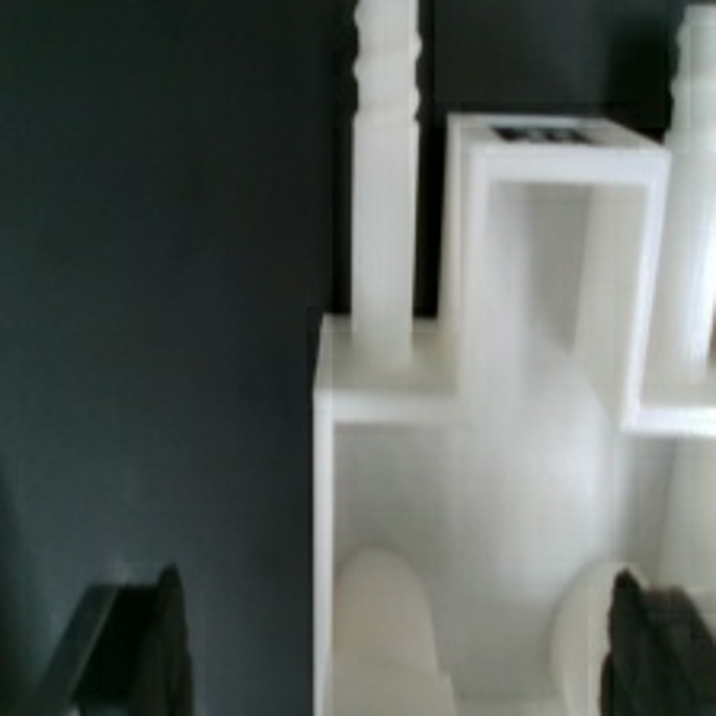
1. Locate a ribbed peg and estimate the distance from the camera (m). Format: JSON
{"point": [381, 145], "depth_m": 0.108}
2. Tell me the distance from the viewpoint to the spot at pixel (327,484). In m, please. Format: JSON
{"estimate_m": 0.113}
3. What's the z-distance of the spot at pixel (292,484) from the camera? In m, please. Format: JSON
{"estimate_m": 0.146}
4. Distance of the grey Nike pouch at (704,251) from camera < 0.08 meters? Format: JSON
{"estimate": null}
